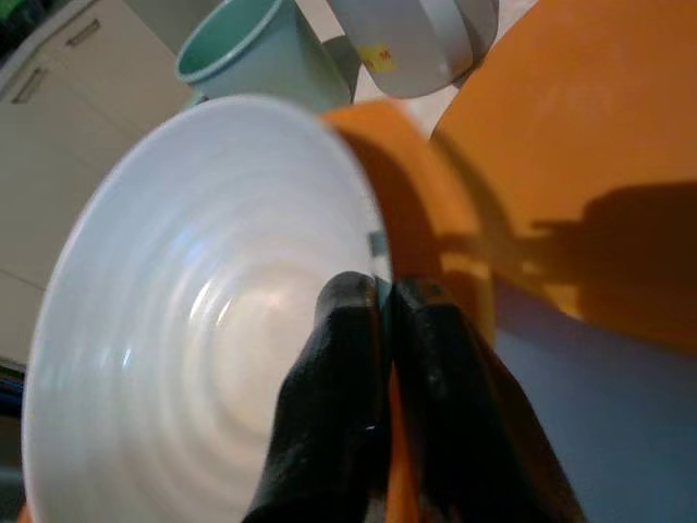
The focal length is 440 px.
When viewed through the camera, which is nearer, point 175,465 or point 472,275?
point 472,275

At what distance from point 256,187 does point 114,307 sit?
8.1 cm

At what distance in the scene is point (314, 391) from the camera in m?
0.063

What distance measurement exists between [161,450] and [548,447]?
15.0 cm

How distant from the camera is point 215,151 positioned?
0.522 ft

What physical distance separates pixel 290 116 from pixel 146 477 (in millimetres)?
136

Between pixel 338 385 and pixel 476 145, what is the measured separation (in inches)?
6.04

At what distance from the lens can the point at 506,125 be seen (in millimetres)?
192

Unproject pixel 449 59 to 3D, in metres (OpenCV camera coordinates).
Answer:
(0.052, -0.101, 0.224)

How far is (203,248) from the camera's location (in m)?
0.183

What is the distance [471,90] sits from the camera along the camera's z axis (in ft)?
0.673

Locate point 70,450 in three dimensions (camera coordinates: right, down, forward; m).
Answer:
(-0.102, 0.071, 0.160)

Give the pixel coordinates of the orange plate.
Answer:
(436,251)

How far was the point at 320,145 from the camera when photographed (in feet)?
0.380

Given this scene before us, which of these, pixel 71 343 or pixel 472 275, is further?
pixel 71 343

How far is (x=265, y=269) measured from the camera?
174 millimetres

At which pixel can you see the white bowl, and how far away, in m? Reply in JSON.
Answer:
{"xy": [207, 315], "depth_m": 0.184}

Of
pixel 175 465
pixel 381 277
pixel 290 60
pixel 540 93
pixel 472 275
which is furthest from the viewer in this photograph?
pixel 290 60

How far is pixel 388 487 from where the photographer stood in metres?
0.070
